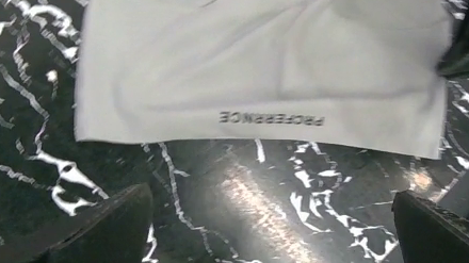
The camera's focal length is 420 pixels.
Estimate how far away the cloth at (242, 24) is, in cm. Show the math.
Physical size ≈ 30.0 cm
Edges: (85, 17), (449, 34)
Size in the image = √((449 − 85)² + (34 − 17)²) = 364 px
Depth = focal length × physical size / size in the image = 420 × 30.0 / 364 = 34.6 cm
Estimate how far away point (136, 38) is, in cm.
30.3
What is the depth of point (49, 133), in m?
0.278
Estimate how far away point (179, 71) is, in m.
0.306
